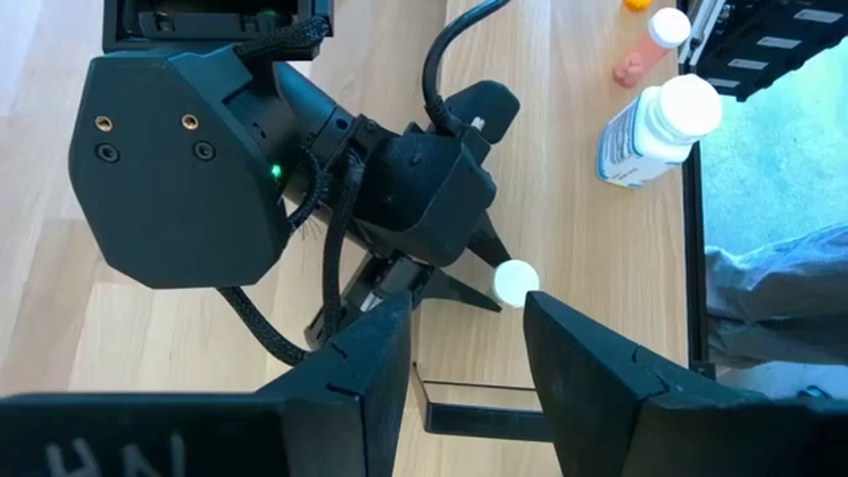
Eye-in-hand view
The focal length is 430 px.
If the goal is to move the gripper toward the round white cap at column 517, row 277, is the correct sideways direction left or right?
right
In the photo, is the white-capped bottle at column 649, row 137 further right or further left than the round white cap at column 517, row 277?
right
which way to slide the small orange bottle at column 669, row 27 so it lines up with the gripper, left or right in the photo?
left
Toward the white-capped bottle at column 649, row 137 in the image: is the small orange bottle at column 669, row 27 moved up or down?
down
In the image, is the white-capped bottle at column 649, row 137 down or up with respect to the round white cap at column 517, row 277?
up
